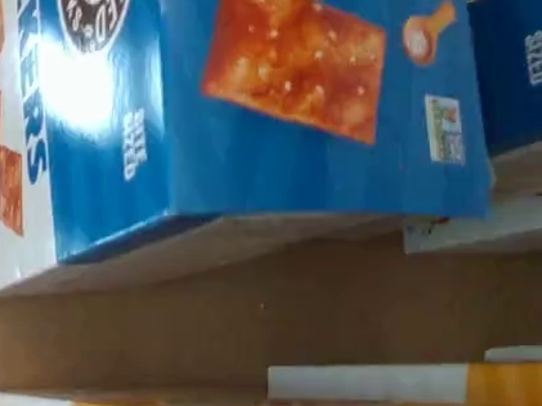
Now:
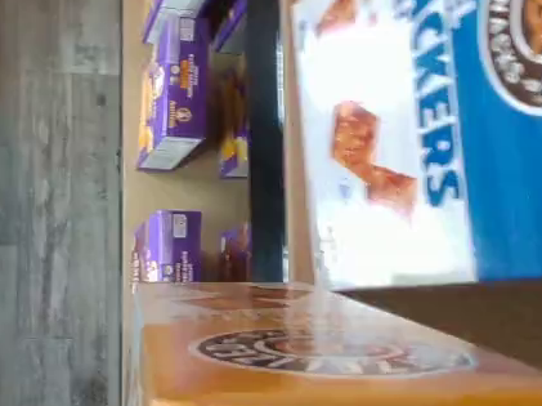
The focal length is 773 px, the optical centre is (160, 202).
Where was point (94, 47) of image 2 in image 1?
out of view
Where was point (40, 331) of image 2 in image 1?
out of view
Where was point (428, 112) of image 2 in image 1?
[27, 77]
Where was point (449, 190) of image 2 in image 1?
[40, 161]
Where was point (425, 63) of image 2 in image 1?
[24, 22]
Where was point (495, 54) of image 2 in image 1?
[65, 1]
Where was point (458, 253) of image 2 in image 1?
[48, 231]
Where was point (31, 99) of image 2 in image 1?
out of view
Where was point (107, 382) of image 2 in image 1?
out of view
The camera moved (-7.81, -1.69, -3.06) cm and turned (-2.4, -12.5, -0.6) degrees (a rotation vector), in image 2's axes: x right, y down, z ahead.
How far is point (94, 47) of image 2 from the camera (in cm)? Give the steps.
In image 1: out of view, so can't triangulate
Estimated depth: about 112.3 cm
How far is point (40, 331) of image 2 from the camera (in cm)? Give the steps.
In image 1: out of view, so can't triangulate
Estimated depth: about 104.7 cm
